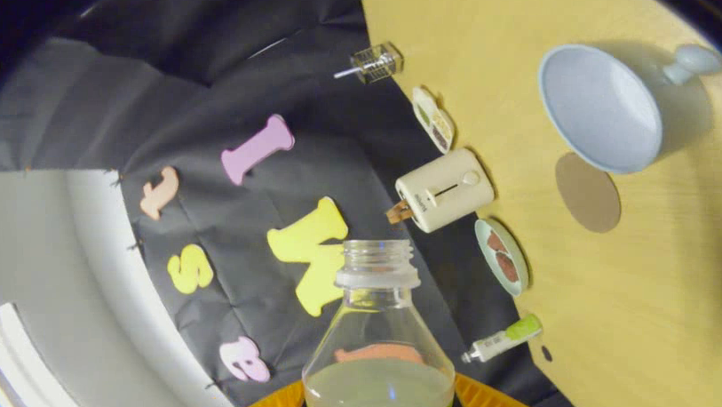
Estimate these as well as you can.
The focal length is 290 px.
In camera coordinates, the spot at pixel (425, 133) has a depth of 32 inches.
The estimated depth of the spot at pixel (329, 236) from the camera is 35 inches.
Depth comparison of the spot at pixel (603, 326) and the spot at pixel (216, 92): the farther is the spot at pixel (216, 92).
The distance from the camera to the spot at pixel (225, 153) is 38 inches.
